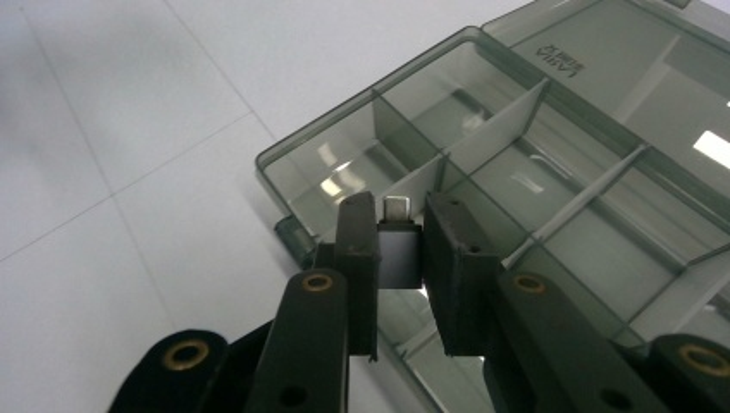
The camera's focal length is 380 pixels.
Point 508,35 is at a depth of 23.7 centimeters.
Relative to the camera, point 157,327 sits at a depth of 17.4 centimeters.
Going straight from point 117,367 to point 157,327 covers 2.2 centimeters.
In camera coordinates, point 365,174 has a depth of 20.0 centimeters.
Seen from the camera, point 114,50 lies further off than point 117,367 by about 9.8 centimeters.
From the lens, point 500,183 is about 19.1 centimeters away.
